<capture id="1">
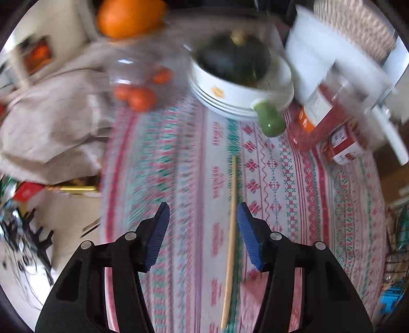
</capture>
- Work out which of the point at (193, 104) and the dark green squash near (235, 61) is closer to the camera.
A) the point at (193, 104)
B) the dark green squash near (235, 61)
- B
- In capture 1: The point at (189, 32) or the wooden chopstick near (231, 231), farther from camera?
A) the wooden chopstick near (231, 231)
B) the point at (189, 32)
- B
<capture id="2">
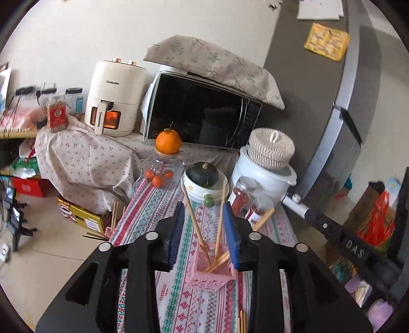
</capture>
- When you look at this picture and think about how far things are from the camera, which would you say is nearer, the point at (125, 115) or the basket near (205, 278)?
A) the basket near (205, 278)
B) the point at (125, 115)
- A
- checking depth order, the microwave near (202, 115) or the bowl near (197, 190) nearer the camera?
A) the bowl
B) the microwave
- A
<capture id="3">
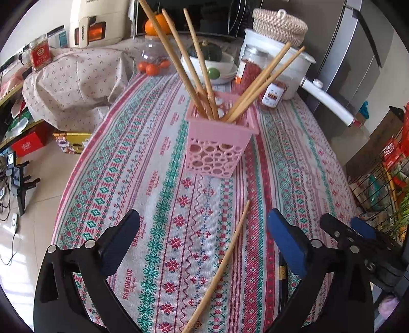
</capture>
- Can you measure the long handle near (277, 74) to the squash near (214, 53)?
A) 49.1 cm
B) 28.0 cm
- B
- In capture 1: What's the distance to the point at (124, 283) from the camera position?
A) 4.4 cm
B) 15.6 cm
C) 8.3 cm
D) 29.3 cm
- A
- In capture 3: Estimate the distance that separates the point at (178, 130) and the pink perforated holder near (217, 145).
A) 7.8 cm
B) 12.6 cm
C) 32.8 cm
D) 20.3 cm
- B
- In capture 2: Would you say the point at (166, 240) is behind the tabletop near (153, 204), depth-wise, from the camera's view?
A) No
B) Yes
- A
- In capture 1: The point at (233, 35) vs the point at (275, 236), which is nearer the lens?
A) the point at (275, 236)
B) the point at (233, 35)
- A
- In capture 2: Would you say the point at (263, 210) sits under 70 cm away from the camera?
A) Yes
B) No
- A
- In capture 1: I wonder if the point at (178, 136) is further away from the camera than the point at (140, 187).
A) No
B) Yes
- B
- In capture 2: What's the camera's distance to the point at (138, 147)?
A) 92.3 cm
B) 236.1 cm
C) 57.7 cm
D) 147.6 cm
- C
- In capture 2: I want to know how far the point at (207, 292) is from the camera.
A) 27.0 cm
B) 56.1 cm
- A
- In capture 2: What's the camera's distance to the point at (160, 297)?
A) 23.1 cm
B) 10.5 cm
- A
